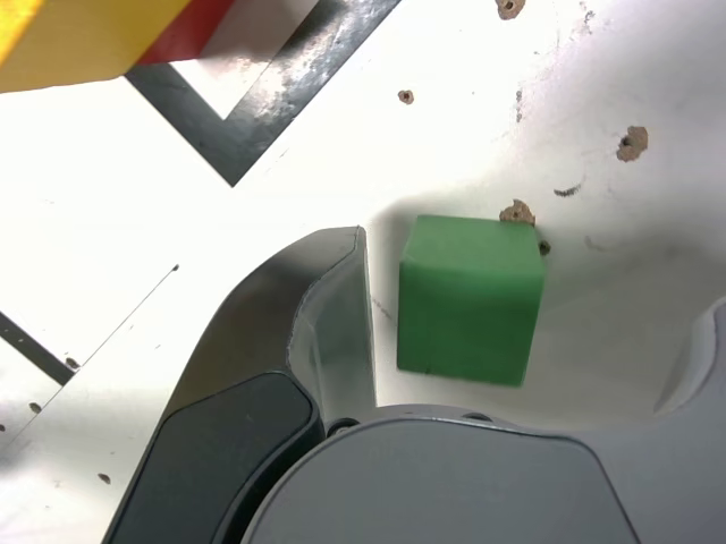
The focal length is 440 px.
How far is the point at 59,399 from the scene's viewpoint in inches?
10.75

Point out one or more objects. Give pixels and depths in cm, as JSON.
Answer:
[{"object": "yellow cube", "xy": [91, 34], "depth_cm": 9.3}, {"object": "red cube", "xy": [187, 32], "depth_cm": 13.0}, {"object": "green cube", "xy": [470, 312], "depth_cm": 12.8}]

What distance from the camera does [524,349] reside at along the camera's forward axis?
0.424 ft

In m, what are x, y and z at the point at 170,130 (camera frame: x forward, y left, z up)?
(0.169, 0.073, 0.055)

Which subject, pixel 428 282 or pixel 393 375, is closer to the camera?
pixel 428 282

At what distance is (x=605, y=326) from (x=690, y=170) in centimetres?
6.0

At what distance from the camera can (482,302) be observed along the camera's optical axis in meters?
0.126

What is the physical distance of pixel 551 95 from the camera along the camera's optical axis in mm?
133

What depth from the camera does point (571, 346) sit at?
17.0 cm

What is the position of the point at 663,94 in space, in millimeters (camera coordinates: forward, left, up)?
(126, -87, 51)

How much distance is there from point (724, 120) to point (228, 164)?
16.1 cm

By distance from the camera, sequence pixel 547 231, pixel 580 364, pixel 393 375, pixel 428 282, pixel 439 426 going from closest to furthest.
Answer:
pixel 439 426 < pixel 428 282 < pixel 547 231 < pixel 580 364 < pixel 393 375

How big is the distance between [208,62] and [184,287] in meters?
0.099

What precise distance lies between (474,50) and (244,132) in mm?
84

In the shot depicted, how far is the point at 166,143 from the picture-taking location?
0.566 ft

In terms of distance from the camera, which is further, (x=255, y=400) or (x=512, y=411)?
(x=512, y=411)

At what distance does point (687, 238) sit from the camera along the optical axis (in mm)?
142

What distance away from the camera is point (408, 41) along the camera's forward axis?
136 millimetres
